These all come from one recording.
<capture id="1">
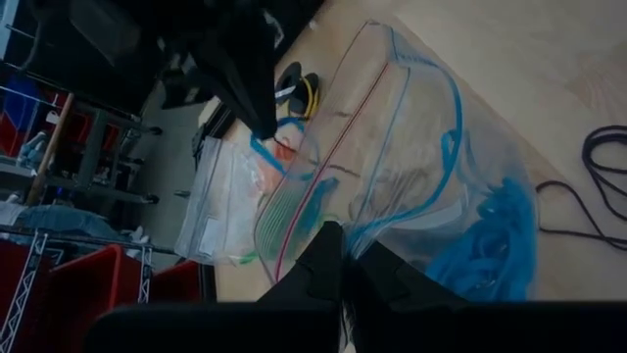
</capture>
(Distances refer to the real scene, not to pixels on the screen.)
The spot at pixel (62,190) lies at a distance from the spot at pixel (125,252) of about 2.84 m.
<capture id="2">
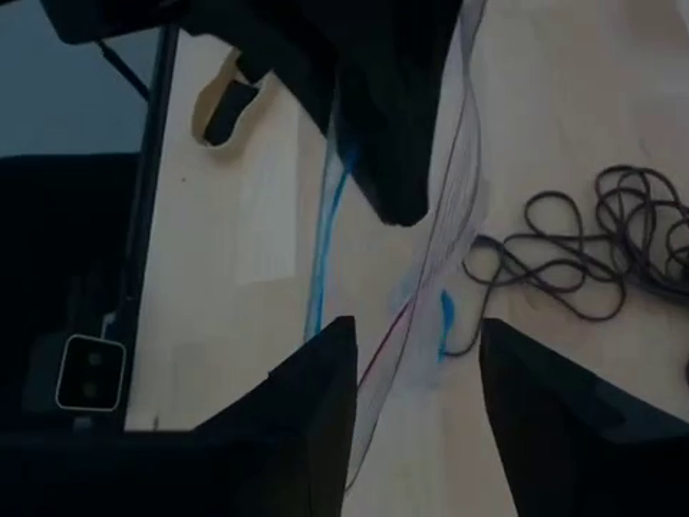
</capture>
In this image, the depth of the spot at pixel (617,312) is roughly 0.23 m.
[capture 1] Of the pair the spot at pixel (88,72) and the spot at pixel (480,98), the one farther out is the spot at pixel (88,72).
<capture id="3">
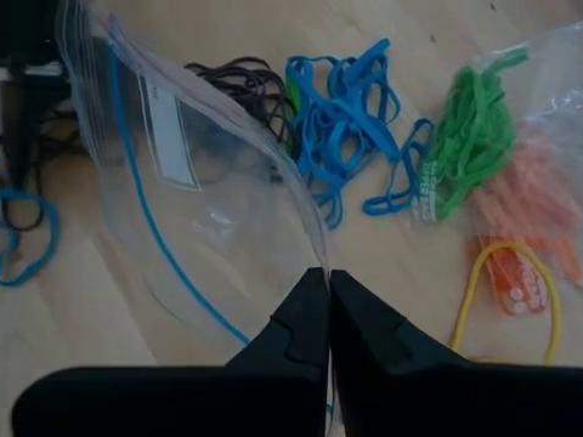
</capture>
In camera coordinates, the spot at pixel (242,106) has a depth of 0.29 m.
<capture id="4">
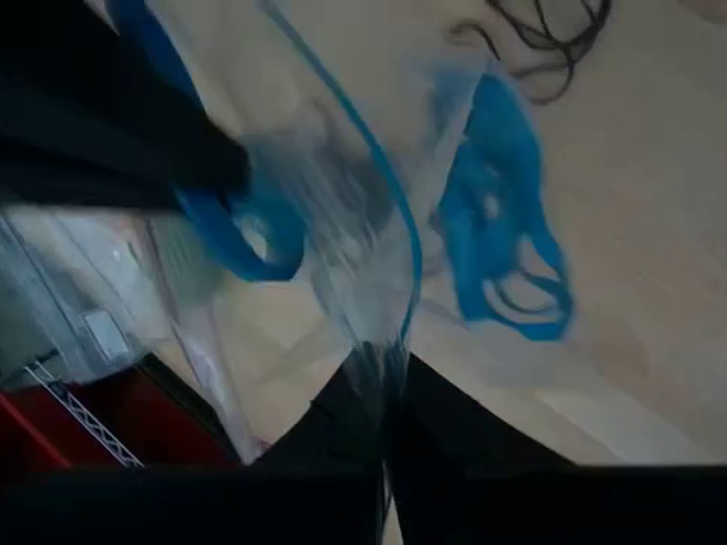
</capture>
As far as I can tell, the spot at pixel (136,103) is 0.08 m from the camera.
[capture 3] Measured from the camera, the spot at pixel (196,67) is 0.30 m away.
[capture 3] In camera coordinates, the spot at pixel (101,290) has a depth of 0.25 m.
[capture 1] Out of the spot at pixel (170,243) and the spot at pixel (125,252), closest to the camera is the spot at pixel (125,252).
